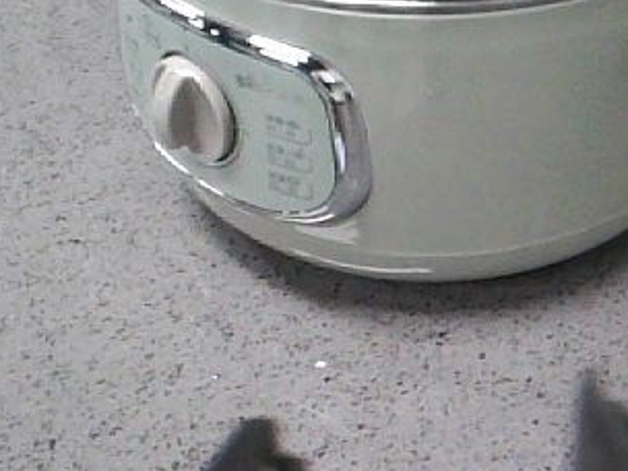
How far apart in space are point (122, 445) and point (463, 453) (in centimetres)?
11.8

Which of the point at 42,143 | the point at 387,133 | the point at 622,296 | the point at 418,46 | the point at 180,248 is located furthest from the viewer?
the point at 42,143

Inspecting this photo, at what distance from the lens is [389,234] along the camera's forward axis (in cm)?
35.5

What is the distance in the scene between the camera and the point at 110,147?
493mm

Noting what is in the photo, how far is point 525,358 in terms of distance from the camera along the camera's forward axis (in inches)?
14.76

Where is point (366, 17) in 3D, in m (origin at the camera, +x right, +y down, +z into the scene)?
(0.016, -0.065, 0.303)

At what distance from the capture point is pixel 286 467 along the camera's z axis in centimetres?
9.9

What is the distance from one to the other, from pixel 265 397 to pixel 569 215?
0.128m

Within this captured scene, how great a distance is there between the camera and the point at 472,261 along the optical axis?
14.29 inches

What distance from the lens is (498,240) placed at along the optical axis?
0.358m

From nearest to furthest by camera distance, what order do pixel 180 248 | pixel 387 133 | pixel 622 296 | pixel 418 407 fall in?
pixel 387 133
pixel 418 407
pixel 622 296
pixel 180 248

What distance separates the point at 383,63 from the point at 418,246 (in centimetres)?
7.6

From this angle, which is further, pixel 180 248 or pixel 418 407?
pixel 180 248

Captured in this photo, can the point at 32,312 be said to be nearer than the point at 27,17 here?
Yes

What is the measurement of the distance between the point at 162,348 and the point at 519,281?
0.142 m

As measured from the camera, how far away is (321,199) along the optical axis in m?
0.345

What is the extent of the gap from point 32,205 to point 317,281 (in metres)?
0.139

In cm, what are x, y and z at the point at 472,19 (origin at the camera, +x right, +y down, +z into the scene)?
(4.7, -6.5, 30.0)

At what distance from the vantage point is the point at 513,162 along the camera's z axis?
1.101 feet

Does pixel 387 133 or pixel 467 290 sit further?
pixel 467 290

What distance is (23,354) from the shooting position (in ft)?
1.318

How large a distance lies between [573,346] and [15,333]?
0.703ft

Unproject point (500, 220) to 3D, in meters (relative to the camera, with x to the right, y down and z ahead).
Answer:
(0.065, -0.005, 0.352)
